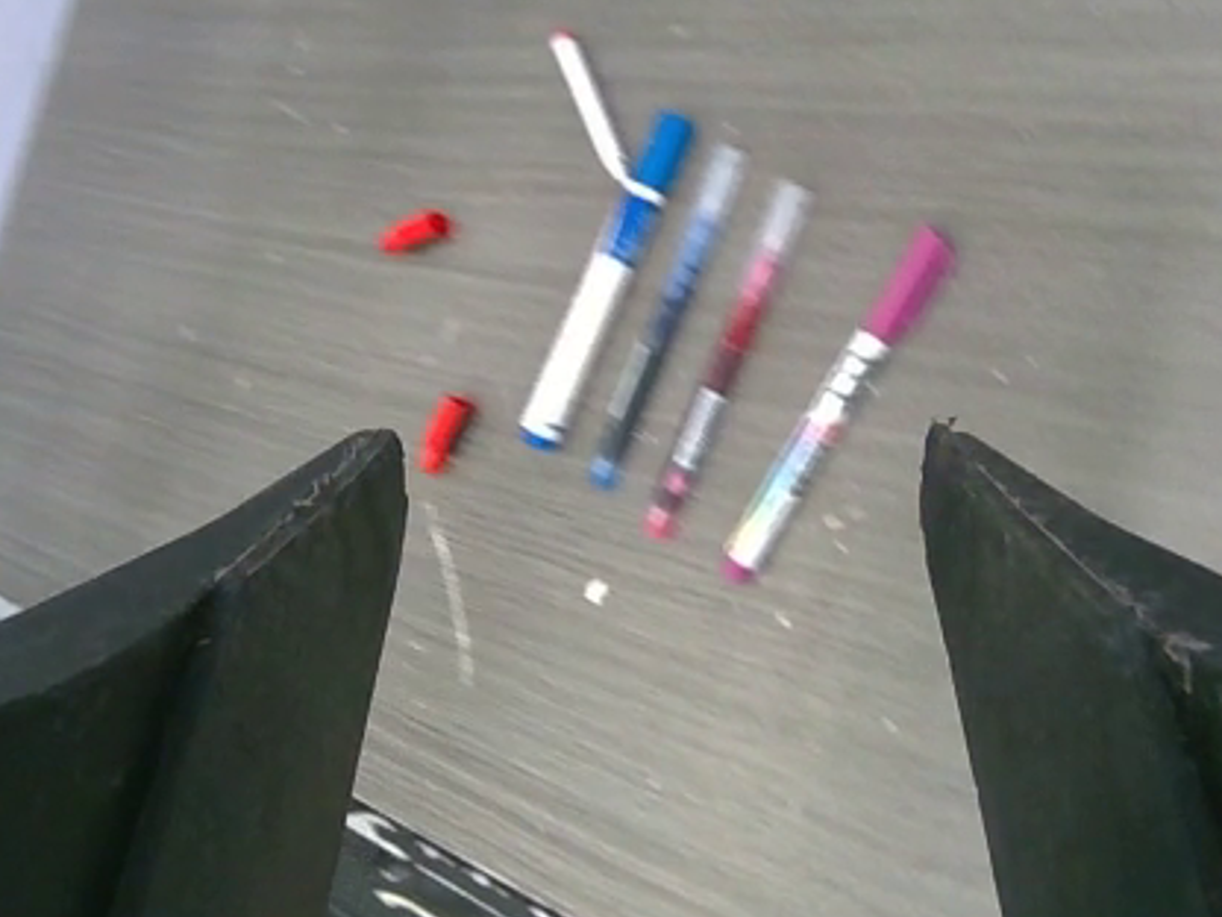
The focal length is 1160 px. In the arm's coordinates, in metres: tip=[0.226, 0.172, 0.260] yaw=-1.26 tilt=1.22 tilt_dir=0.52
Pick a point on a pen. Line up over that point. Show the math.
Pen: pixel (923, 268)
Where the gripper would land: (1064, 570)
Error right in the picture ≈ -0.034 m
Error up in the picture ≈ 0.101 m
Picture right, in the arm's axes = (cos(yaw), sin(yaw)) = (cos(-1.26), sin(-1.26)) = (0.306, -0.952)
Picture up, in the arm's axes = (-sin(yaw), cos(yaw)) = (0.952, 0.306)
Move = error right * picture right + error up * picture up = -0.034 * (0.306, -0.952) + 0.101 * (0.952, 0.306) = (0.086, 0.063) m
New position = tip + move = (0.226, 0.172) + (0.086, 0.063) = (0.312, 0.235) m
Length of the move = sqrt(0.086^2 + 0.063^2) = 0.107 m
Lined up to begin with (within 0.02 m)? 0.107 >= 0.02, so no
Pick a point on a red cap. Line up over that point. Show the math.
Red cap: pixel (453, 415)
Where the gripper would land: (1064, 570)
Error right in the picture ≈ -0.239 m
Error up in the picture ≈ 0.073 m
Picture right, in the arm's axes = (cos(yaw), sin(yaw)) = (cos(-1.26), sin(-1.26)) = (0.306, -0.952)
Picture up, in the arm's axes = (-sin(yaw), cos(yaw)) = (0.952, 0.306)
Move = error right * picture right + error up * picture up = -0.239 * (0.306, -0.952) + 0.073 * (0.952, 0.306) = (-0.004, 0.250) m
New position = tip + move = (0.226, 0.172) + (-0.004, 0.250) = (0.222, 0.422) m
Length of the move = sqrt((-0.004)^2 + 0.250^2) = 0.250 m
Lined up to begin with (within 0.02 m)? 0.250 >= 0.02, so no
